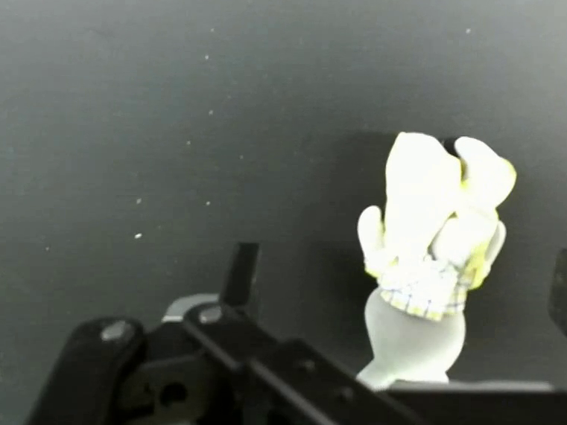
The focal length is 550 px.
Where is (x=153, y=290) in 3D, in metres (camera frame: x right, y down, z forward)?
(-0.049, 0.029, 0.207)

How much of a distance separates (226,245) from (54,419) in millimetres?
115

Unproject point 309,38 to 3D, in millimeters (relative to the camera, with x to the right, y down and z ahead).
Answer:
(8, -56, 174)

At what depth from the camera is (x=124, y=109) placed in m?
0.185

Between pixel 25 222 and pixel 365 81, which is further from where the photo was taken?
pixel 25 222

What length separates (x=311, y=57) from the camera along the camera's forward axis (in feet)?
0.577

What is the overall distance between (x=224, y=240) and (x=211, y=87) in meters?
0.054

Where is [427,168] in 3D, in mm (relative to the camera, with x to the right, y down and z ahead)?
(46, -14, 172)

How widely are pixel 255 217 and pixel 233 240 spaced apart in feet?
0.039

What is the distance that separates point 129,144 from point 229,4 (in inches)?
2.27

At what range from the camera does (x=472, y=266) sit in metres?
0.176

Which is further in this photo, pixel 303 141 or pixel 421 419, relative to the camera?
pixel 303 141

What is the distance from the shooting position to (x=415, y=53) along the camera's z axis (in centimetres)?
17.4

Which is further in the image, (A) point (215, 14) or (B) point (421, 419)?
(A) point (215, 14)

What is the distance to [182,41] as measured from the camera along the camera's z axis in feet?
0.580

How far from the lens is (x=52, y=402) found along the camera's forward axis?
9.1cm

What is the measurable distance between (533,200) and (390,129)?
0.188ft

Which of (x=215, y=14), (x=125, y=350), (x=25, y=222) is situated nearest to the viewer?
(x=125, y=350)

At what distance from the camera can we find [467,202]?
17.4cm

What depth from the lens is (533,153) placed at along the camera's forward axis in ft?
0.599

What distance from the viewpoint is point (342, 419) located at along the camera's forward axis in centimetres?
8.0

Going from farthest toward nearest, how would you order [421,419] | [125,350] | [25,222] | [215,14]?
[25,222]
[215,14]
[125,350]
[421,419]

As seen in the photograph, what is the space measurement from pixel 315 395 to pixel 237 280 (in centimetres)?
5.3
